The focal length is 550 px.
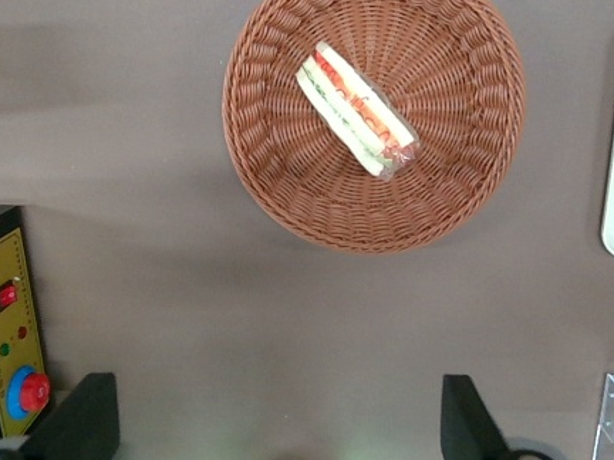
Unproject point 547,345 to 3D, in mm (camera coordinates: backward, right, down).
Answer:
(-666, 293, 141)

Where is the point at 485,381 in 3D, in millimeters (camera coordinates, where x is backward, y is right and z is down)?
(-686, 222, 188)

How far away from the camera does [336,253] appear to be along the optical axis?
638 millimetres

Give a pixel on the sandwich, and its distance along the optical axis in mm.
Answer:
(354, 110), 494 mm

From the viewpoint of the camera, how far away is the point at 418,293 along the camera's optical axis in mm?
650

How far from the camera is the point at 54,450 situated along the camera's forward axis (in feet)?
0.386

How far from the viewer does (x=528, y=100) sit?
570 mm

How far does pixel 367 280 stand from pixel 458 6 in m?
0.314

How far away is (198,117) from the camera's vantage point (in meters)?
0.593

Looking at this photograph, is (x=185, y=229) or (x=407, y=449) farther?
(x=407, y=449)

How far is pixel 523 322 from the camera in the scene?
65.7 centimetres

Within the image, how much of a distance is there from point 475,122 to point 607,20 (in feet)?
0.549

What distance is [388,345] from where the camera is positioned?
675mm

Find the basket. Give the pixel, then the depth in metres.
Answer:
(293, 163), 0.594 metres

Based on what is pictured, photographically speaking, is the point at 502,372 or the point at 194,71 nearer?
the point at 194,71

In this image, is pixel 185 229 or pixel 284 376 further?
pixel 284 376

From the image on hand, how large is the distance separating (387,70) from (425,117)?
65mm

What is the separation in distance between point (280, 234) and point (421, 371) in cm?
24.6

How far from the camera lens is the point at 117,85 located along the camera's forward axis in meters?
0.587
